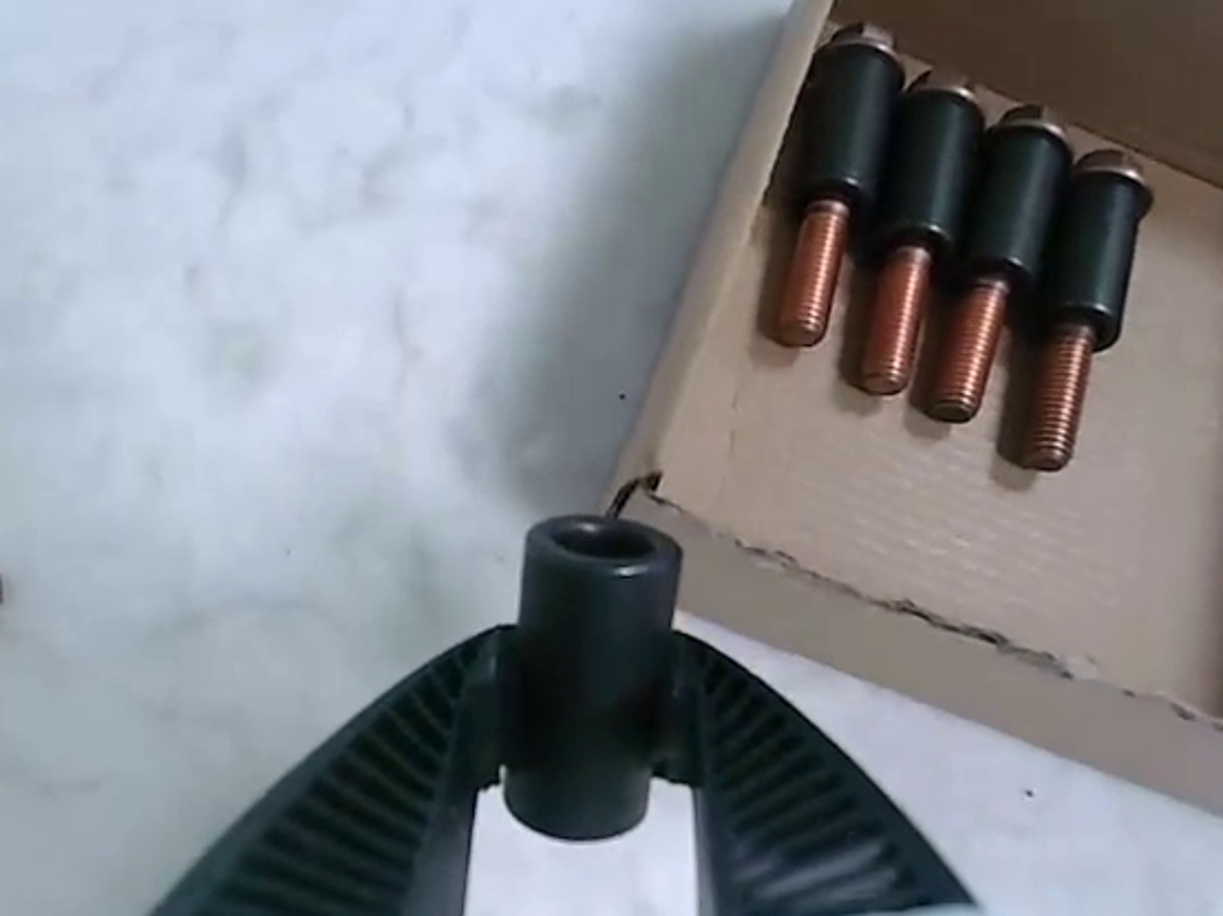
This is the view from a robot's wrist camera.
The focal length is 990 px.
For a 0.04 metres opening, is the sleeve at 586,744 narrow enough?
yes
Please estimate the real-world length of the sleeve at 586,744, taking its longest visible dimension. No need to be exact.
approximately 0.04 metres
